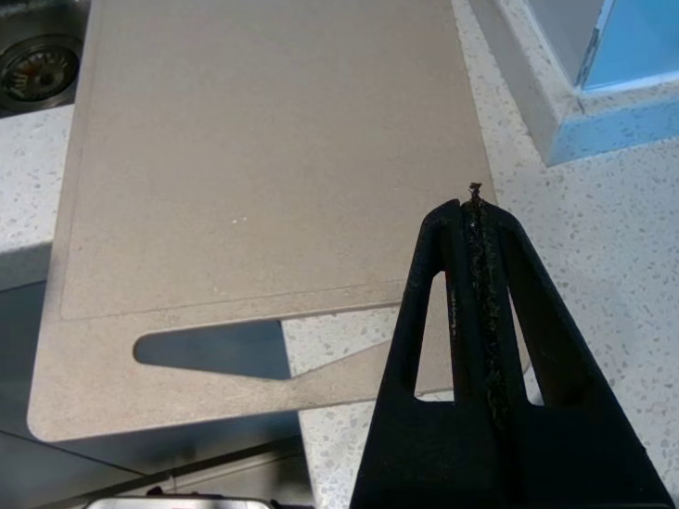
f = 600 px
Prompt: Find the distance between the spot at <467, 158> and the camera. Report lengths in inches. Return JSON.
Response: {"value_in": 13.3}

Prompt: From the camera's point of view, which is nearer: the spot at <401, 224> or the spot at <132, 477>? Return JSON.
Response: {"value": "spot at <401, 224>"}

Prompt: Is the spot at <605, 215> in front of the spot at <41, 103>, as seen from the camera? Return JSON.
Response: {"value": true}

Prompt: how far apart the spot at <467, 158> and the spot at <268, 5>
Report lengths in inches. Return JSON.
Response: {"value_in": 7.3}

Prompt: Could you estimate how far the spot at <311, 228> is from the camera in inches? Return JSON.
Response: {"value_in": 13.1}

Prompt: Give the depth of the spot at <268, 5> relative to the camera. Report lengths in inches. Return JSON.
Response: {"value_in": 16.3}

